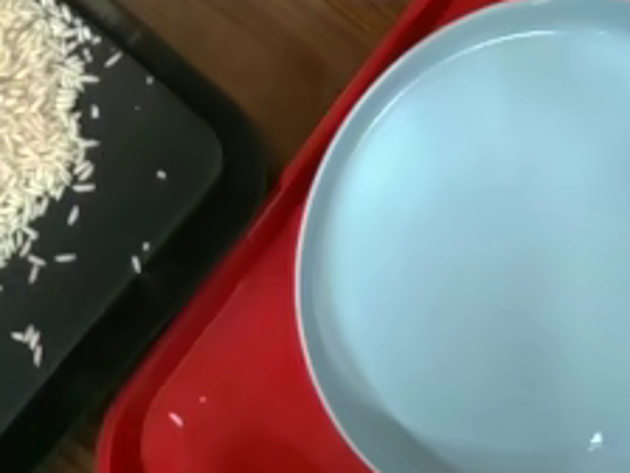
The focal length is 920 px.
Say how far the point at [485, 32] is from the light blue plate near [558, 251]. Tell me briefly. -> Estimated: 83 millimeters.
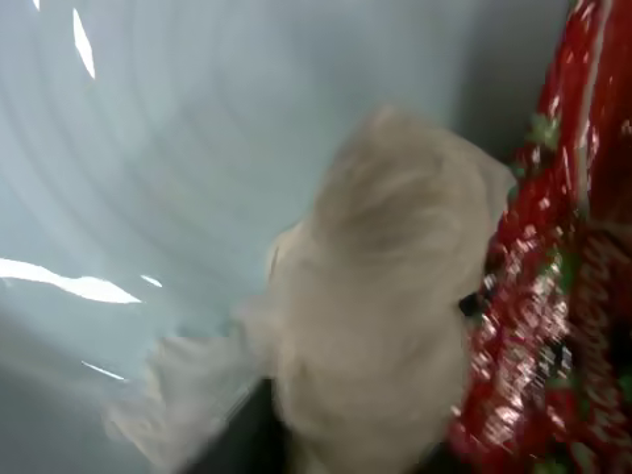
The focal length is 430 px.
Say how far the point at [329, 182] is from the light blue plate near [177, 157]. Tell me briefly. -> Estimated: 30 millimeters.
